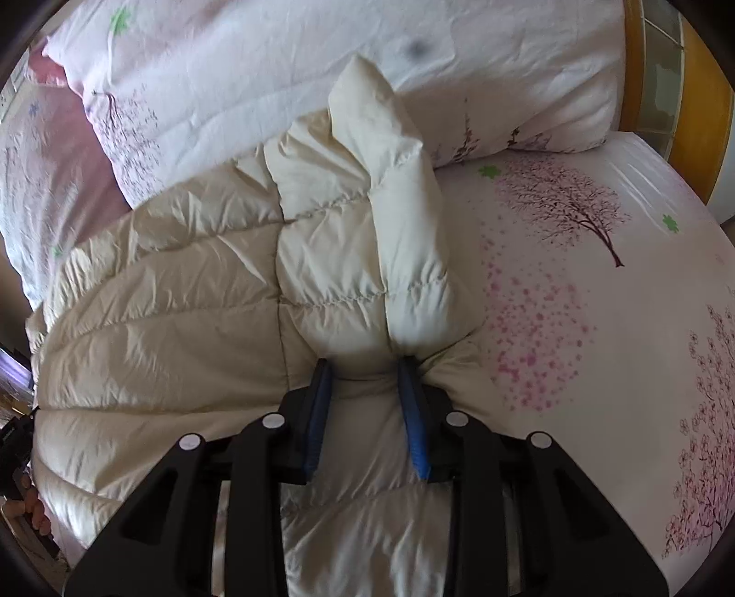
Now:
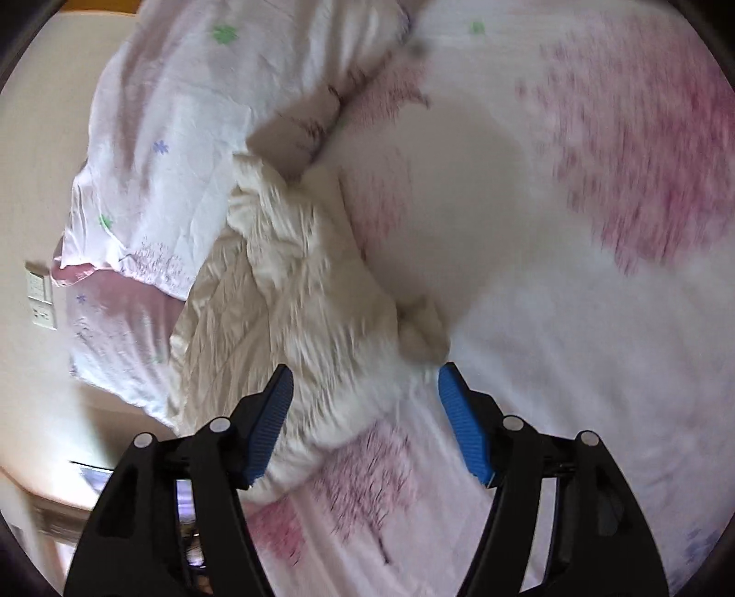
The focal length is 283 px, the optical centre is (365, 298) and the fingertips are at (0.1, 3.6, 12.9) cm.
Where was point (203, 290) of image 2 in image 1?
[161, 226]
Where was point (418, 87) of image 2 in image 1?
[609, 228]
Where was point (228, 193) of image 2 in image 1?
[302, 115]
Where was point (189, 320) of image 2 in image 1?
[113, 250]
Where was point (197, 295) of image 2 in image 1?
[146, 223]
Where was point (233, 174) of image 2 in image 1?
[334, 99]
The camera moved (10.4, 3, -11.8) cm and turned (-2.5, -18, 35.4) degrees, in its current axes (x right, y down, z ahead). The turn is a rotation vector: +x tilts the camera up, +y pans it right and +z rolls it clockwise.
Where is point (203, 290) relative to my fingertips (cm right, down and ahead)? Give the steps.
Same point in image 1: (161, 226)
Lens distortion: significant, but it mostly cancels in the depth
With the camera's turn undone = (161, 226) rotated by (2.5, 18, -35.4) degrees = (263, 313)
Shift in x = 263 - 203 = 60 px
Pixels from centre = 263 - 365 = -102 px
Depth = (focal length * move right - pixels from centre * move ahead) / shift = (283 * 10.4 - (-102) * (-11.8)) / 60 = (2943.2 - 1203.6) / 60 = 1739.6 / 60 = 29.0 cm
Right of the camera ≈ -18.9 cm
Down from the camera ≈ -1.0 cm
Offset = (right, down, depth) - fingertips = (-18.9, -1.0, 29.0) - (0.1, 3.6, 12.9) = (-19.0, -4.6, 16.1) cm
Between the fingers? no
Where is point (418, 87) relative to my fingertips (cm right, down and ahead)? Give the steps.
Same point in image 1: (609, 228)
Lens distortion: too large to triangulate
Depth by eye ≈ 20.9 cm
Right of the camera ≈ 5.0 cm
Down from the camera ≈ -20.1 cm
Offset = (right, down, depth) - fingertips = (5.0, -20.1, 20.9) - (0.1, 3.6, 12.9) = (4.9, -23.7, 8.0) cm
Between the fingers? no
